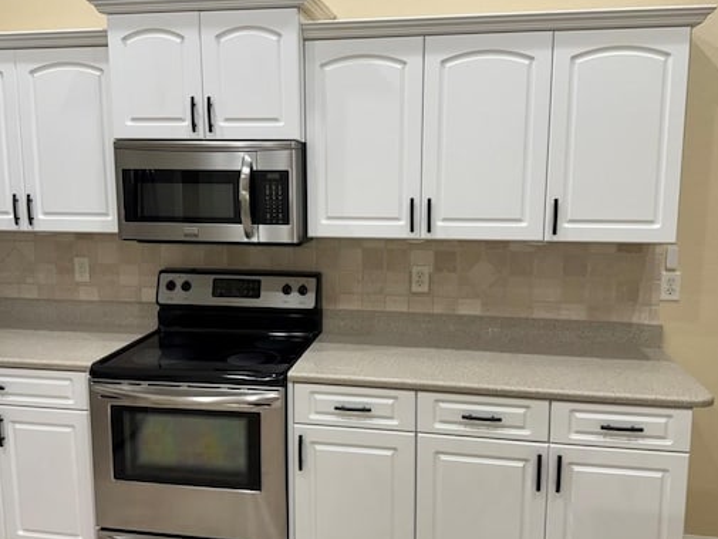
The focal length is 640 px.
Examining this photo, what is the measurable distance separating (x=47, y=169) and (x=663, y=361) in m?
2.45

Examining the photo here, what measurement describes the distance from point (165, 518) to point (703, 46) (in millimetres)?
2605

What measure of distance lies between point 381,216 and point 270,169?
1.41 feet

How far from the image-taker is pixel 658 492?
202 cm

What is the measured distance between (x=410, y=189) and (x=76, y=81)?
4.41 ft

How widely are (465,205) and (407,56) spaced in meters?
0.56

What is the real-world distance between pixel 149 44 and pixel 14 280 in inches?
54.7

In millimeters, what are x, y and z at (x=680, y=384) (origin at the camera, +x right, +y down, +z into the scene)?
(1043, 373, 2081)

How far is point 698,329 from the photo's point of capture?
2.49 m

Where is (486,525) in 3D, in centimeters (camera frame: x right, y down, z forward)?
(43, 86, 215)

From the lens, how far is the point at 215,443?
7.28 ft

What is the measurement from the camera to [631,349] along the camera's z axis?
8.08ft

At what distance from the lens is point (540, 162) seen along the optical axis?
7.13ft

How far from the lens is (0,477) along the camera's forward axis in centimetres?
242

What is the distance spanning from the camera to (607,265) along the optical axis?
2502mm

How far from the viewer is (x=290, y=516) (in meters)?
2.25

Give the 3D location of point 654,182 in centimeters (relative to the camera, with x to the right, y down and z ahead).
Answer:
(98, -29, 212)

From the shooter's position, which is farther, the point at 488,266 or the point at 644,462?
the point at 488,266

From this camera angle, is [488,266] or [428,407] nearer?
[428,407]

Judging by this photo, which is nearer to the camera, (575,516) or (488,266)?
(575,516)

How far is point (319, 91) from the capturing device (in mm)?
2260
